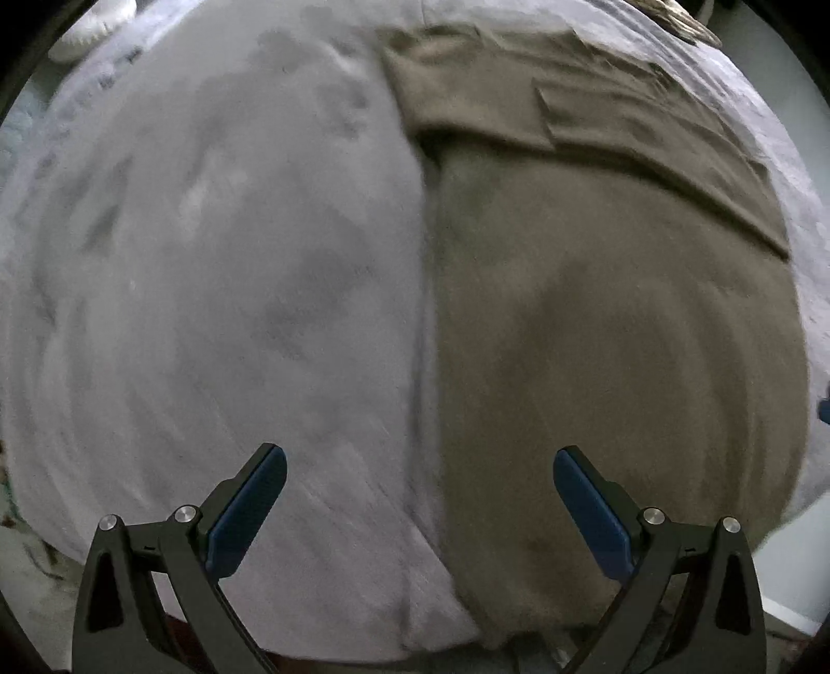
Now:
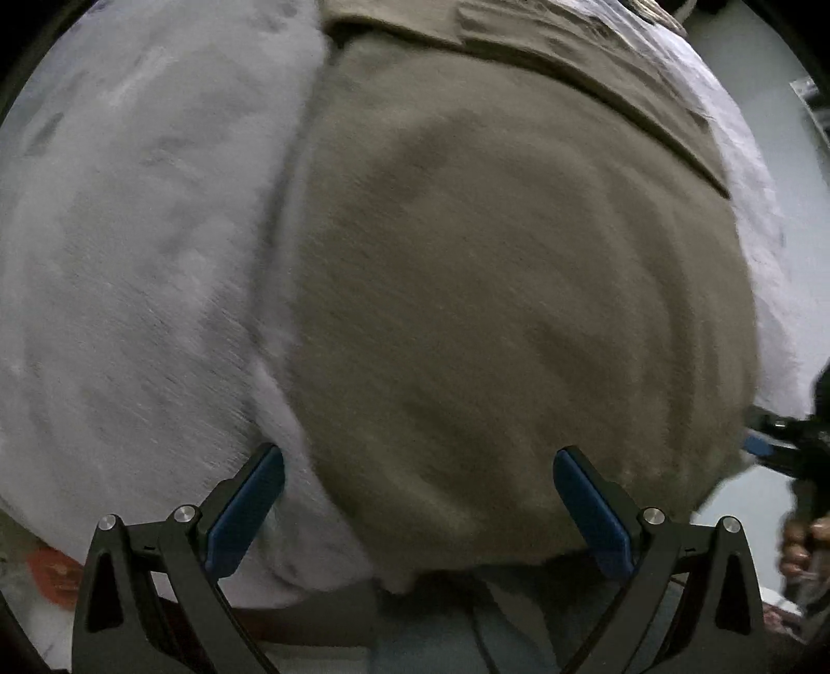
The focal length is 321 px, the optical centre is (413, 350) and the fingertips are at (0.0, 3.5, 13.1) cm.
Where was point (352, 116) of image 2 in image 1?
[469, 280]
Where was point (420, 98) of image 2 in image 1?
[529, 248]
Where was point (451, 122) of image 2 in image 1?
[561, 280]
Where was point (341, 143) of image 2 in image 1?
[463, 320]
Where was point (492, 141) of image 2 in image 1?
[599, 298]
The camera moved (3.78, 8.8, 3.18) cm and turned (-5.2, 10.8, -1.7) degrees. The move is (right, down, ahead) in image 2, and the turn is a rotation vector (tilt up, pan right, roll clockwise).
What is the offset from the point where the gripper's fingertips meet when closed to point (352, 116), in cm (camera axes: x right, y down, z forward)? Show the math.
Match in image 1: (469, 280)
Lens distortion: too large to triangulate
Depth by eye ≈ 15.9 cm
Right of the camera ≈ -3.9 cm
Down from the camera ≈ -14.7 cm
From the fingertips = (right, down, depth) − fingertips = (-3.9, -14.7, 15.9) − (0.0, 3.5, 13.1) = (-3.9, -18.2, 2.8) cm
Between the fingers? no
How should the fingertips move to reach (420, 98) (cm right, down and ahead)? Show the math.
Match in image 1: (529, 248)
Lens distortion: too large to triangulate
Depth by eye ≈ 17.0 cm
Right of the camera ≈ 0.5 cm
Down from the camera ≈ -17.3 cm
From the fingertips = (right, down, depth) − fingertips = (0.5, -17.3, 17.0) − (0.0, 3.5, 13.1) = (0.5, -20.8, 3.9) cm
Between the fingers? no
